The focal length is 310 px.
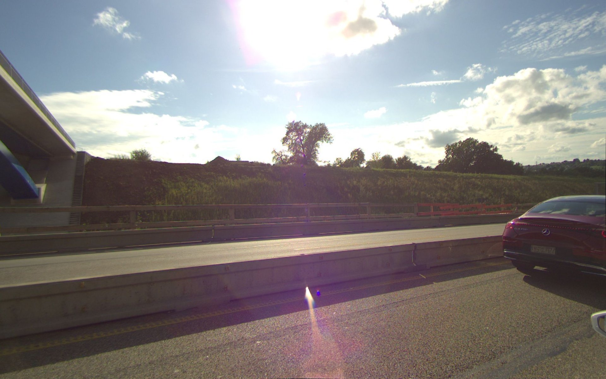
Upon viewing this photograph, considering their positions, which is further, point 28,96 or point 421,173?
point 421,173

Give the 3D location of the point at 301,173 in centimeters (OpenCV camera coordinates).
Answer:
(-62, -309, 5552)

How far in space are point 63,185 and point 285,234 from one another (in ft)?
118

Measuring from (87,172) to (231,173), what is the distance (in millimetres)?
18678

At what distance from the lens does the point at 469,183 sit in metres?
77.7

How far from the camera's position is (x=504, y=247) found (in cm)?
504

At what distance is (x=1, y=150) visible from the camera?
23538mm

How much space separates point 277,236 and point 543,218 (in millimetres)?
8190

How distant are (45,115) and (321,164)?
1700 inches

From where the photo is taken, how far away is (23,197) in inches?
1273

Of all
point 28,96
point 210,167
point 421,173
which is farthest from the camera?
point 421,173

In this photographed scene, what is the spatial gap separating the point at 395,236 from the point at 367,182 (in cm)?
5051

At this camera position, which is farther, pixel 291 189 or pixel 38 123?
pixel 291 189

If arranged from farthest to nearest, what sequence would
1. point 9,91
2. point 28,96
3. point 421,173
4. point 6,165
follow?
point 421,173
point 6,165
point 28,96
point 9,91

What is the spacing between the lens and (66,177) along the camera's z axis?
122 feet

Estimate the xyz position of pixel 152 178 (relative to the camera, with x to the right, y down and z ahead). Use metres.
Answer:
(-20.76, -1.73, 42.21)

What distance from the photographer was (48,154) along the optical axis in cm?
3976

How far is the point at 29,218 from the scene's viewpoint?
1214 inches

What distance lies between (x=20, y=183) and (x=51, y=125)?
7.15 m

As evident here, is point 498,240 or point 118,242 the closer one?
point 498,240

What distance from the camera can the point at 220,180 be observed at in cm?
4578

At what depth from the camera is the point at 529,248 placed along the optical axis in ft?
16.1

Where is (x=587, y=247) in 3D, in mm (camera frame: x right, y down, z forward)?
(3763, 714, 4144)
